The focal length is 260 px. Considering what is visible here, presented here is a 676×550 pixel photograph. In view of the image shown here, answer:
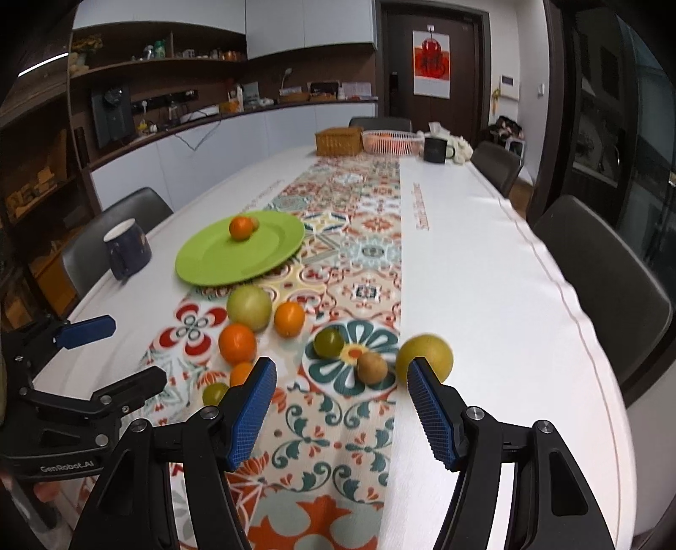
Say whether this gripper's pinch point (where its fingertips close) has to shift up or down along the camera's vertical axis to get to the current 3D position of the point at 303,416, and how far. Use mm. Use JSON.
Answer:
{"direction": "down", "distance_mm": 67}

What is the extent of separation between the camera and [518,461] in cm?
5.9

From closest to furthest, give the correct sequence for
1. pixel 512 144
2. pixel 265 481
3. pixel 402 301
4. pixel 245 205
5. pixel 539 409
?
pixel 265 481 → pixel 539 409 → pixel 402 301 → pixel 245 205 → pixel 512 144

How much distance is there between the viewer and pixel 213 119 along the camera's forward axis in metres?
1.15

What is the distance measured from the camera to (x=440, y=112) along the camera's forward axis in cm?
181.5

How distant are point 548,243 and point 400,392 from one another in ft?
1.42

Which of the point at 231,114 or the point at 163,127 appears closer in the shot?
the point at 163,127

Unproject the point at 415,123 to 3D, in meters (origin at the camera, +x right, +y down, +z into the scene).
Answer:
(0.672, -1.523, 1.941)

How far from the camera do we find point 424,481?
0.492ft

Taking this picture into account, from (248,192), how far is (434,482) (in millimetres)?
705

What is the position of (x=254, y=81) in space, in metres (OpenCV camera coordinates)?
(-0.789, -1.907, 1.699)

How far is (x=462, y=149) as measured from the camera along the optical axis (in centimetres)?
84.6

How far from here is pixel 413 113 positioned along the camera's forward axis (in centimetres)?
188.1

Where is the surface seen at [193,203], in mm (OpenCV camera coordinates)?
(-416, -247, 619)

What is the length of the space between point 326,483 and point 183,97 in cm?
213.9

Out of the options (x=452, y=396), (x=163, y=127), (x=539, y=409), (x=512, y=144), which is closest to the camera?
(x=452, y=396)

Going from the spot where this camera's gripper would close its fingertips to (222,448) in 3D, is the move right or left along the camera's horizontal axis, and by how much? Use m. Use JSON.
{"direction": "left", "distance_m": 0.037}

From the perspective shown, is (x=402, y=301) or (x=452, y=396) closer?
(x=452, y=396)

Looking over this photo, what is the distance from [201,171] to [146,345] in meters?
1.31

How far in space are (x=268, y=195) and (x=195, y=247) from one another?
0.27 meters

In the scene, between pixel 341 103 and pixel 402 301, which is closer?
pixel 402 301

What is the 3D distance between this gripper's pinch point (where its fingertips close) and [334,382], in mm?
104

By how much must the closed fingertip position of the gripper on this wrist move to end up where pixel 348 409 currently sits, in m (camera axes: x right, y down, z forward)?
(0.005, 0.062, 0.073)

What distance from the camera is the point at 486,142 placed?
0.77 metres

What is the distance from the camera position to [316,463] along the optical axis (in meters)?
0.17

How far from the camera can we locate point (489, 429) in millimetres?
65

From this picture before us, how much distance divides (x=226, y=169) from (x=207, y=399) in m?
1.61
